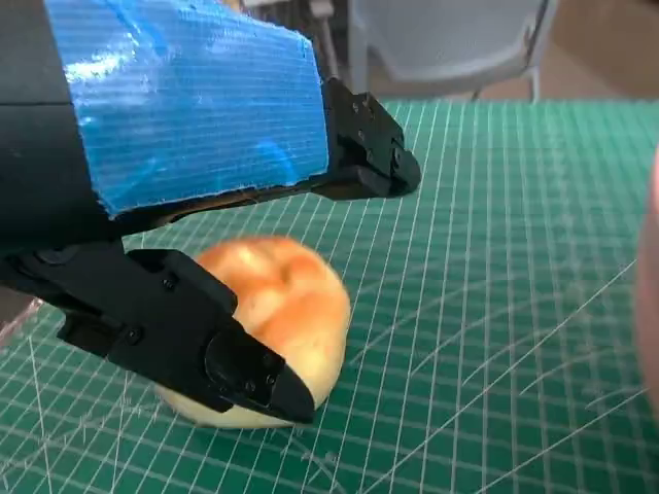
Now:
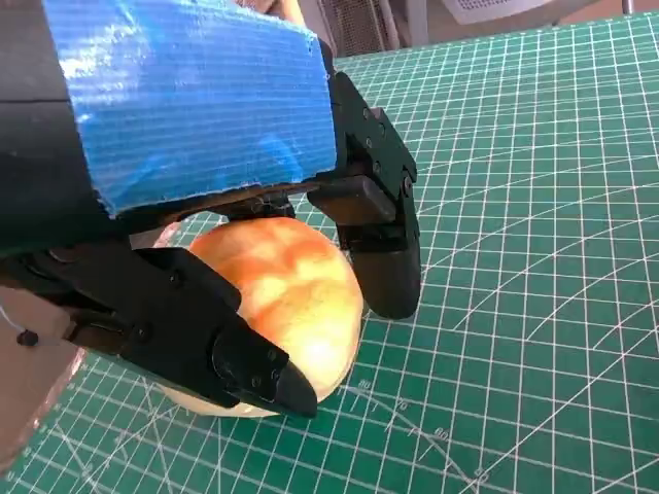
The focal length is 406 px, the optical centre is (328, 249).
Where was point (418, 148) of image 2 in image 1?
hidden
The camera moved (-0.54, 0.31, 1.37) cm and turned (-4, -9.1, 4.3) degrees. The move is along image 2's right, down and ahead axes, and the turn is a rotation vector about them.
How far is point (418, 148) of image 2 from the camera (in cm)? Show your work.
Match in image 1: hidden, so can't triangulate
Depth by eye ≈ 21.8 cm
